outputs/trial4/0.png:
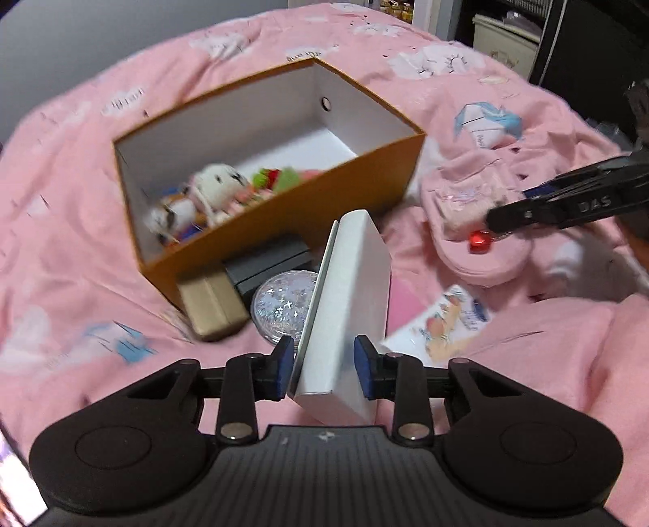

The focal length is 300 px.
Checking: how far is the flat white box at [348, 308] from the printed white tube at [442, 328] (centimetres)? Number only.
7.4

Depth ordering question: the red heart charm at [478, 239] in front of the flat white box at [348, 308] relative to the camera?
Nope

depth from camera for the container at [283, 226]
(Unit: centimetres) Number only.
27.2

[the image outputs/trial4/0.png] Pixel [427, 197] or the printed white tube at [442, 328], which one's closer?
printed white tube at [442, 328]

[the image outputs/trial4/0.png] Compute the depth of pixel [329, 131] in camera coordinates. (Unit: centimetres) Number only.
43.7

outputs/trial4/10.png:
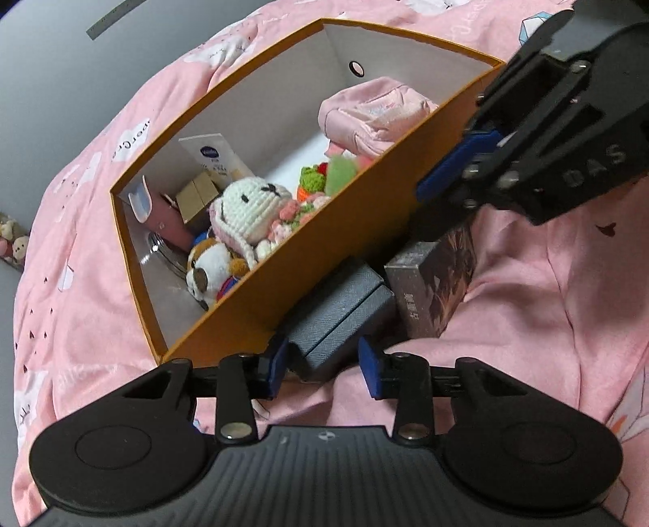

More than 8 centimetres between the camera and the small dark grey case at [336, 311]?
Yep

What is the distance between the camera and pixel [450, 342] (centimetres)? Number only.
15.6

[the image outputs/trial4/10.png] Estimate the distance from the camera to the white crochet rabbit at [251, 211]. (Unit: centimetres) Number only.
20.7

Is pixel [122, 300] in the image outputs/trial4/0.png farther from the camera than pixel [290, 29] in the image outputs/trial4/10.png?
Nope

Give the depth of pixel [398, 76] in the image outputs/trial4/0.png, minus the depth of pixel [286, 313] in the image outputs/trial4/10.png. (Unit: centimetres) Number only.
27.6

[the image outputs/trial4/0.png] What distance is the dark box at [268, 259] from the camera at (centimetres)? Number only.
25.9

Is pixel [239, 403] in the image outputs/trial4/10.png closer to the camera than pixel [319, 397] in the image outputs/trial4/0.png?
Yep

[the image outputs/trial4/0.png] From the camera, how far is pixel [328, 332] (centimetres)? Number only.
15.9

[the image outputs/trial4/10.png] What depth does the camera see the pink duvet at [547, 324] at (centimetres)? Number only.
13.4

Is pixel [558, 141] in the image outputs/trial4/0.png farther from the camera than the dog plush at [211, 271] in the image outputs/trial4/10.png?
Yep

